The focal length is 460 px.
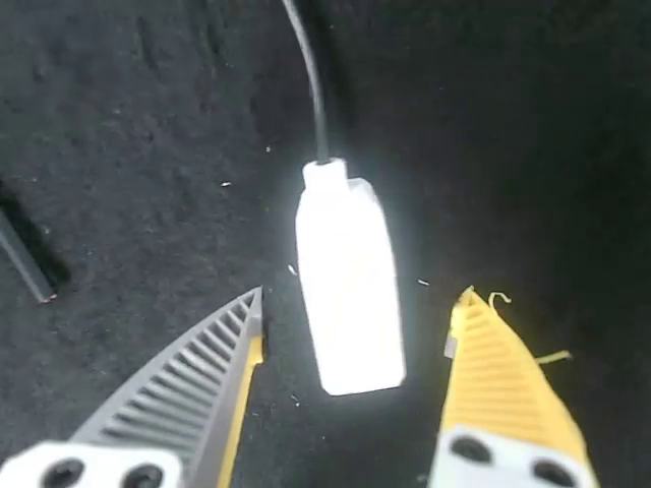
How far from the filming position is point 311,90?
120mm

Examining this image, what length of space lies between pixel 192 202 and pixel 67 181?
34 mm

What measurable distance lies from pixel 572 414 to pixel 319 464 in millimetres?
87

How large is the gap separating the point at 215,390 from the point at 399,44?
93 mm

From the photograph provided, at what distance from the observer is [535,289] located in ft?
0.459

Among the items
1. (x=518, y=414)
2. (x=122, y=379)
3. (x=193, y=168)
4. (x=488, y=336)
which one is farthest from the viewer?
(x=122, y=379)

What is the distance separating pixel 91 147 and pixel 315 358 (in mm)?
91

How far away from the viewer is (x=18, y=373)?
0.150m

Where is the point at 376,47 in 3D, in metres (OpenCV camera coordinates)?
(0.016, -0.049, 0.118)

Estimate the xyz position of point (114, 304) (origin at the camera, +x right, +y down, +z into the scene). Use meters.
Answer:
(-0.061, 0.020, 0.142)

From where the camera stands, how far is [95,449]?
7.2 cm

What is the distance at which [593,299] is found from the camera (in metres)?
0.141

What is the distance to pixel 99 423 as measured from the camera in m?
0.082

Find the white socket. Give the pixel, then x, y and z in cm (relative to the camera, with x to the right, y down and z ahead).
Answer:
(348, 295), at (0.9, 1.5, 11.8)

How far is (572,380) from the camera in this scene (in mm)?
151

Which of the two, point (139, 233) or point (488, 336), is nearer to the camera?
point (488, 336)

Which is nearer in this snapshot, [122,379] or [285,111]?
[285,111]

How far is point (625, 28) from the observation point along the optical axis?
116mm
